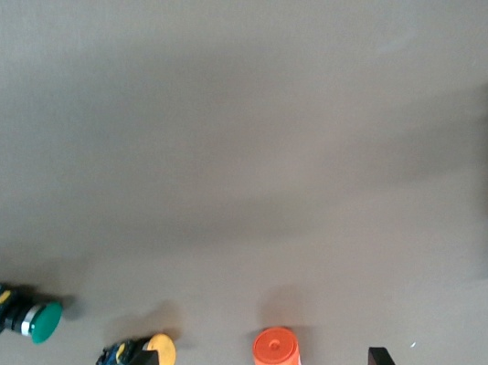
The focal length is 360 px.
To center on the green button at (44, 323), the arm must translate left.
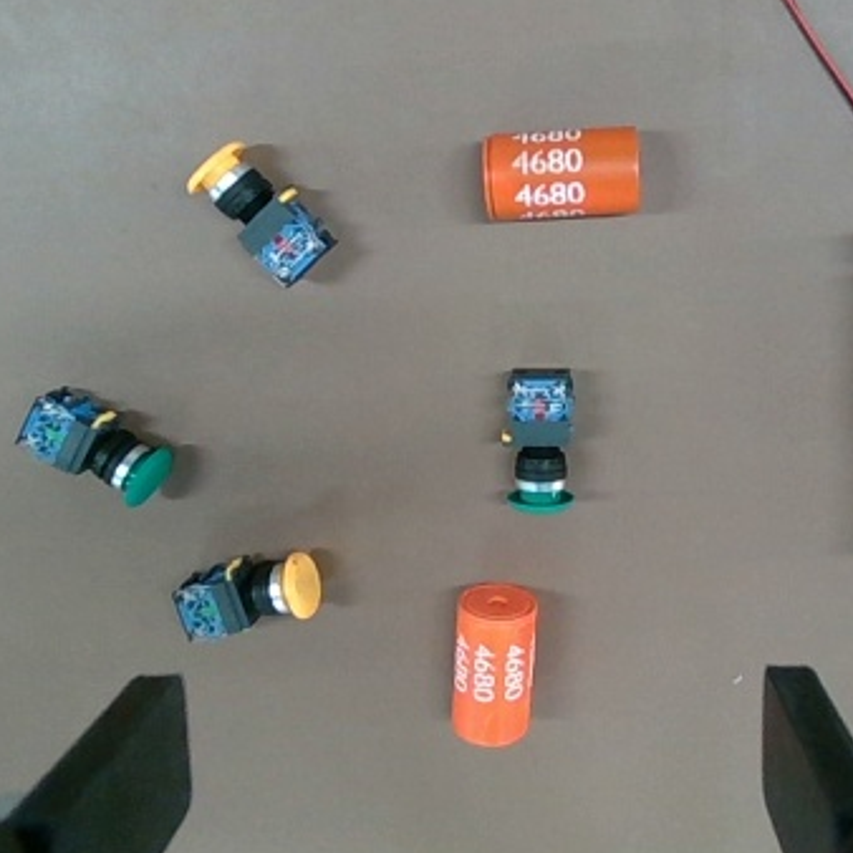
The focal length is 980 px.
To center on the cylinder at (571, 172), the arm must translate right.
